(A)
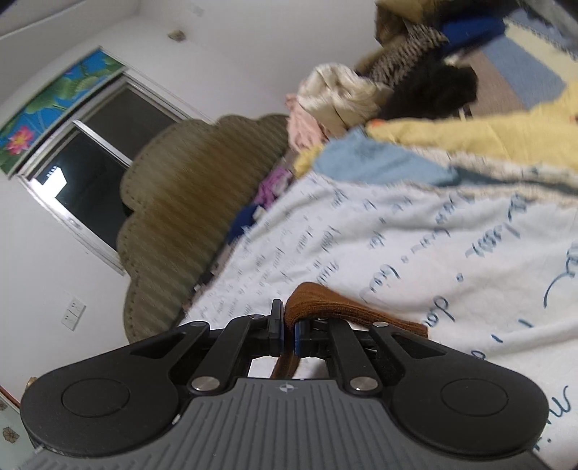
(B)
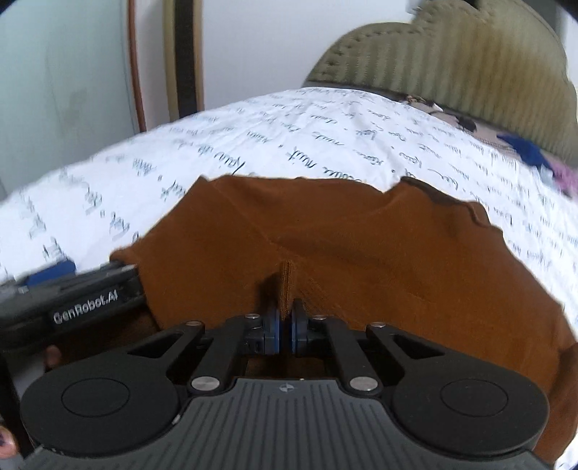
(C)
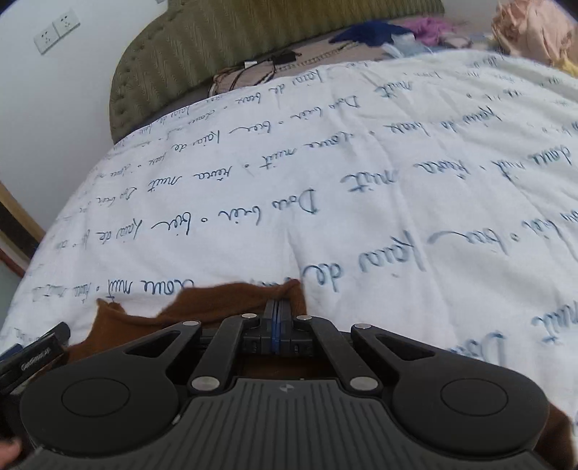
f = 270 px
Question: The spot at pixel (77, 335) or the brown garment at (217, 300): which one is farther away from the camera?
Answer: the spot at pixel (77, 335)

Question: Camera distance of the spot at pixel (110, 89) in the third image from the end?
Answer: approximately 4.7 ft

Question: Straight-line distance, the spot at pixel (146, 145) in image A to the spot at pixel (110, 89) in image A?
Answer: approximately 2.1 ft

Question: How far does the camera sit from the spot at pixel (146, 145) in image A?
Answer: approximately 5.0 ft

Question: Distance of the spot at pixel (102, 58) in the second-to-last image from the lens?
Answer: approximately 2.0 ft

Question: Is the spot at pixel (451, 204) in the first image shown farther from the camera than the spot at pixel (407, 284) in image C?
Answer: yes

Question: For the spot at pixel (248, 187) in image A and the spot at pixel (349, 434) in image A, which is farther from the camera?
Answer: the spot at pixel (248, 187) in image A

